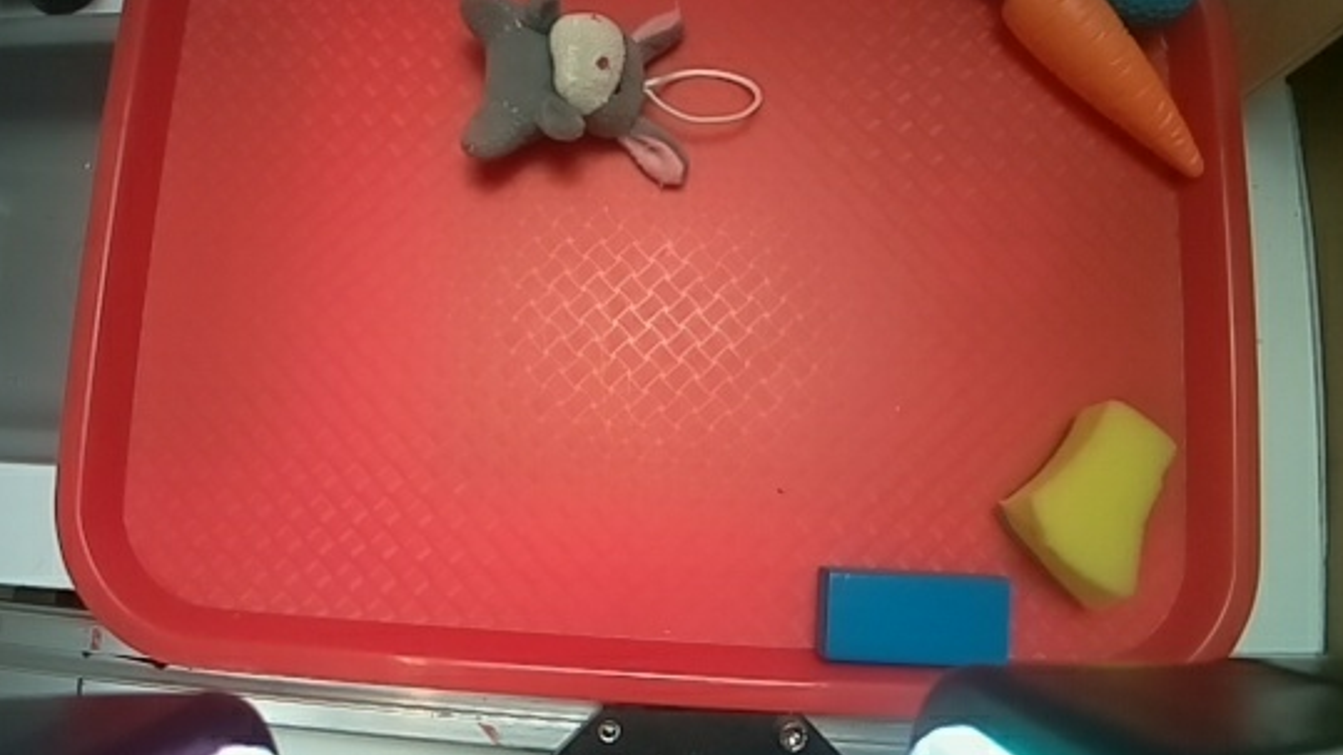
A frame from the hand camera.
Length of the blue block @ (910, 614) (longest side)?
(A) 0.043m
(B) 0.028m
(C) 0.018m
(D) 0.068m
(D)
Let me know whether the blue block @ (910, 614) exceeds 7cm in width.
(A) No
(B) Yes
(A)
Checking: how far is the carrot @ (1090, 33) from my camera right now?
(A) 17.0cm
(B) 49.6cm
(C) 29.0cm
(C)
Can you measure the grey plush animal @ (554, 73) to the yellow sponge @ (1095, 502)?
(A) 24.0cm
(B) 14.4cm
(A)
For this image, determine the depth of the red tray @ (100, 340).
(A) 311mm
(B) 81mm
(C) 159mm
(A)
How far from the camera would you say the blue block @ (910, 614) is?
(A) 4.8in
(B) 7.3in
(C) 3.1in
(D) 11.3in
(D)
